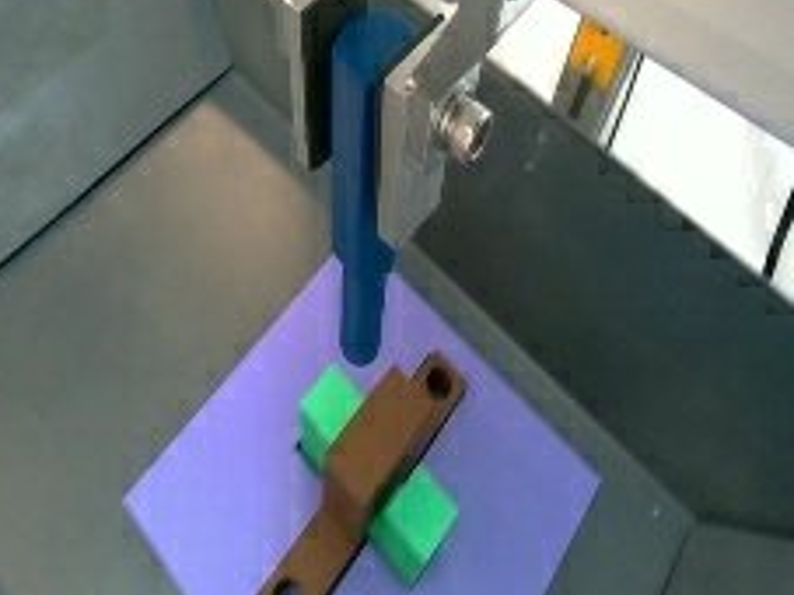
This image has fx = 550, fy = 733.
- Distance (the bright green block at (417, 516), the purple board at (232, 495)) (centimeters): 12.8
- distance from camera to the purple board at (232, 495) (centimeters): 36.2
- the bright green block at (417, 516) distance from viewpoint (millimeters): 307
